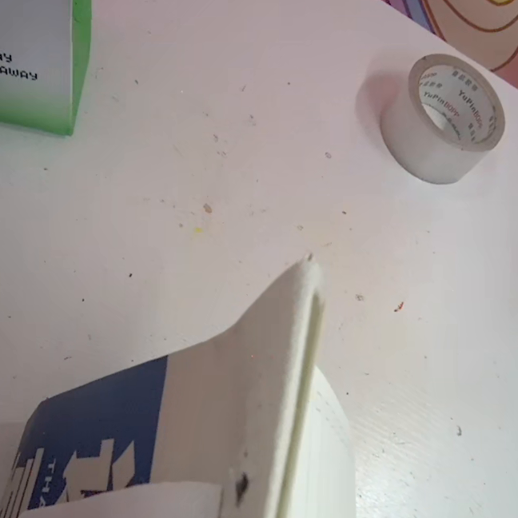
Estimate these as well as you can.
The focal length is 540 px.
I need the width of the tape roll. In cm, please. about 10.9 centimetres
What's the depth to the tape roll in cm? about 45.4 centimetres
